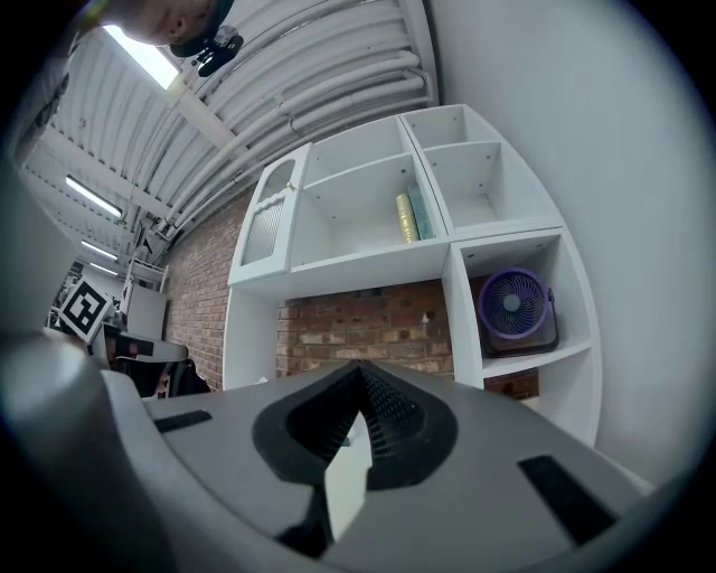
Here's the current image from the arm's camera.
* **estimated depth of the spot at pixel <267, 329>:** 689 mm.
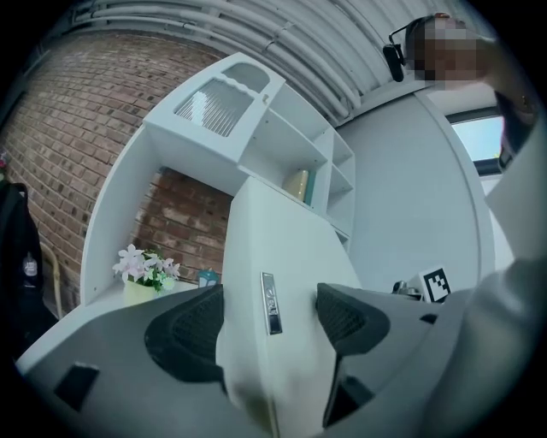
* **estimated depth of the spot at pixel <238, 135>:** 356 mm.
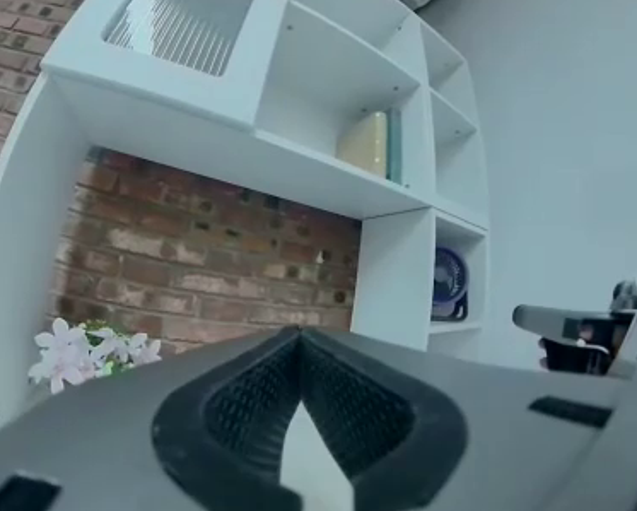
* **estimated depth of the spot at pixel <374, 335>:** 654 mm.
